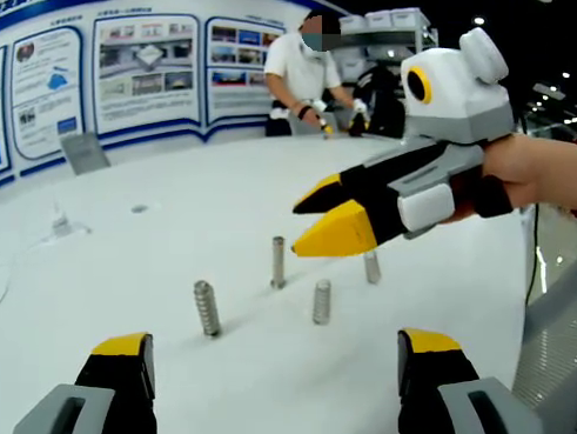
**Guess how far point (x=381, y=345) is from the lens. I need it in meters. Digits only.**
0.187

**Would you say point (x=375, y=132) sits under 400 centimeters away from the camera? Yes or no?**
yes

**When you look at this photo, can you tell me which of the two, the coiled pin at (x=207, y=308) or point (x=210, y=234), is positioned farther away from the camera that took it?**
point (x=210, y=234)

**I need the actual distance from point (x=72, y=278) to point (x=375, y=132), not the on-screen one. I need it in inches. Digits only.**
100.9

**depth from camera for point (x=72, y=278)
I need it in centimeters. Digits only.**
22.9

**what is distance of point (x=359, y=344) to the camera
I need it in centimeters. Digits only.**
19.0

